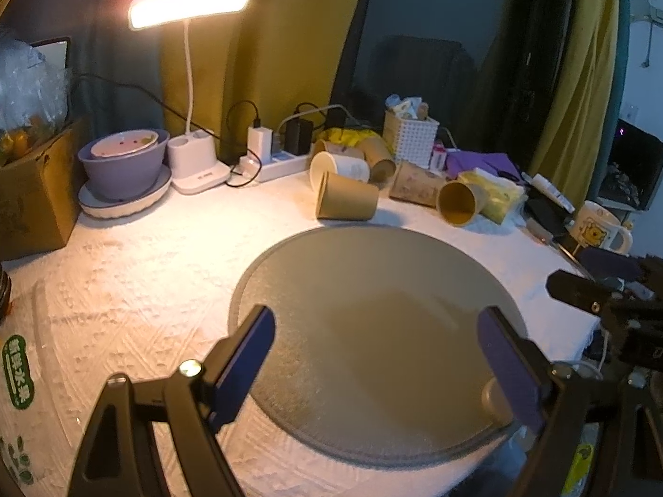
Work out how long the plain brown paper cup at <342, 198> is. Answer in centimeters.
I'd say 8.5 cm.
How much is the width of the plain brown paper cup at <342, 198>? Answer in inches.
Just about 2.2 in.
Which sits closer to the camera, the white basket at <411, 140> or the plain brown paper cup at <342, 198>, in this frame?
It looks like the plain brown paper cup is nearer.
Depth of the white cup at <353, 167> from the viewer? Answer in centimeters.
Approximately 46.6 cm.
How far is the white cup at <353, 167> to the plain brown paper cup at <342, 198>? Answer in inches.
I get 3.8 in.
